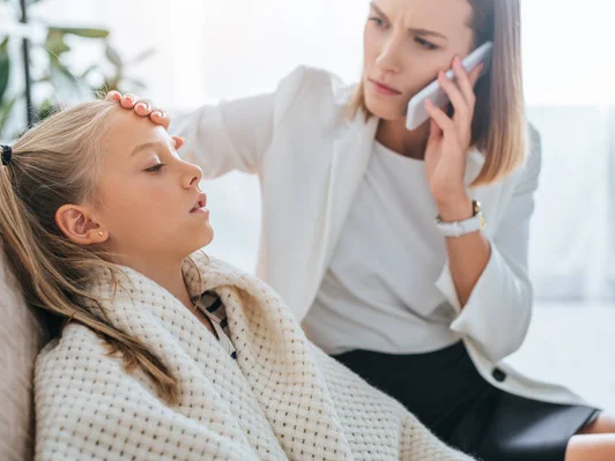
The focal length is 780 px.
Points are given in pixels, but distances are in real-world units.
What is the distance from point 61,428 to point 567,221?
2789 mm

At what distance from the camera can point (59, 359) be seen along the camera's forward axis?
87cm

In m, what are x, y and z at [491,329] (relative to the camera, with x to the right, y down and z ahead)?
(0.34, 0.18, 1.44)

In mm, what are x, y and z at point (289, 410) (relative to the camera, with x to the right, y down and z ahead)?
(-23, 235, 1018)

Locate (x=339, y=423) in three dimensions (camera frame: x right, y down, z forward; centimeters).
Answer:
(4, 25, 101)

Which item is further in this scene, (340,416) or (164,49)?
(164,49)

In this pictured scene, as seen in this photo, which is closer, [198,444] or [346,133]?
[198,444]

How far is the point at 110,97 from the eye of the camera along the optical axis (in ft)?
3.56

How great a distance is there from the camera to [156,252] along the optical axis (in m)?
1.03

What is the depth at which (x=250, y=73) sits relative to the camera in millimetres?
3131

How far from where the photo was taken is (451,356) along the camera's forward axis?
58.5 inches

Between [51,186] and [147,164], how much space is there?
0.13 metres

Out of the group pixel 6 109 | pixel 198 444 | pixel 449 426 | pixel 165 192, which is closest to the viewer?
pixel 198 444

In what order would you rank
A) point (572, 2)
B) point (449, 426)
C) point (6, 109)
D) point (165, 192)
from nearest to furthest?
point (165, 192), point (449, 426), point (6, 109), point (572, 2)

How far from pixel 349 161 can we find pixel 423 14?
0.30m

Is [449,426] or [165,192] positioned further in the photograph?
[449,426]

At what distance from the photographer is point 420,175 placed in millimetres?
1529

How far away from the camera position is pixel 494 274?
1411mm

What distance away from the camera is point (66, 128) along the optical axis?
1049 mm

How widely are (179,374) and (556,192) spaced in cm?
262

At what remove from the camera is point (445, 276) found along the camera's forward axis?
1.42m

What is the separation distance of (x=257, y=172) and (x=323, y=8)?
1.63 metres

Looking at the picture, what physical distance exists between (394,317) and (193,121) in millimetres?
534
